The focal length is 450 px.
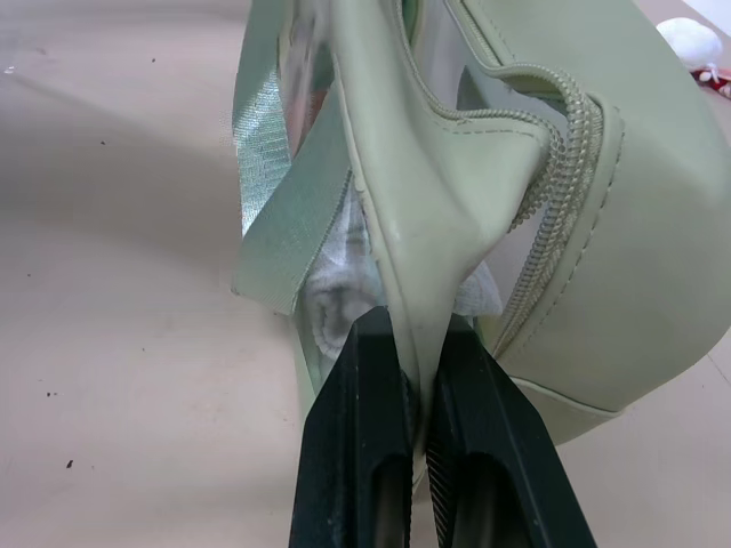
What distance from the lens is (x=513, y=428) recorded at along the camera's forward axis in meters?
0.062

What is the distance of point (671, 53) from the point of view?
93mm

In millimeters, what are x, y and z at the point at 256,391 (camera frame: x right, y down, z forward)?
(-43, 50, 190)

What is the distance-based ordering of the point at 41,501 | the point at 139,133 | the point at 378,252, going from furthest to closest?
the point at 139,133
the point at 41,501
the point at 378,252

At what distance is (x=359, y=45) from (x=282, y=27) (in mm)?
116

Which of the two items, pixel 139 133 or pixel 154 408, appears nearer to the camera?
pixel 154 408

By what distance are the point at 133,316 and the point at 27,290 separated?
47 mm

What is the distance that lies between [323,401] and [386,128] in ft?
0.149

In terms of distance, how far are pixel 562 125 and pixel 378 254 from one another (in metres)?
0.040

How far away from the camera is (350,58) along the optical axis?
8.1cm

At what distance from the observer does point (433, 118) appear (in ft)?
0.273

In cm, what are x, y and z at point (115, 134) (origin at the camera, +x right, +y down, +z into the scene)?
(-14.2, -8.1, 26.1)

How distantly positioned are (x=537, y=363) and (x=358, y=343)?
0.155 ft

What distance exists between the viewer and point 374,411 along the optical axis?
0.200 ft

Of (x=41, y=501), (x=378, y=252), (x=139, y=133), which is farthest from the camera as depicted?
(x=139, y=133)

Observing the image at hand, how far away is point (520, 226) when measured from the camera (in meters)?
0.079

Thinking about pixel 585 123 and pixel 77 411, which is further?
pixel 77 411

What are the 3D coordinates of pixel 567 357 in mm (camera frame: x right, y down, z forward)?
(44, 18, 96)

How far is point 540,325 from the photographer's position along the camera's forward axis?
8.9 centimetres

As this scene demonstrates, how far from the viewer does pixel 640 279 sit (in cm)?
8.4

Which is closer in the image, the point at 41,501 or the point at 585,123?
the point at 585,123

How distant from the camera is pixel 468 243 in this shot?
0.240 feet

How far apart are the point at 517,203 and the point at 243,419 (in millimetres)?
148
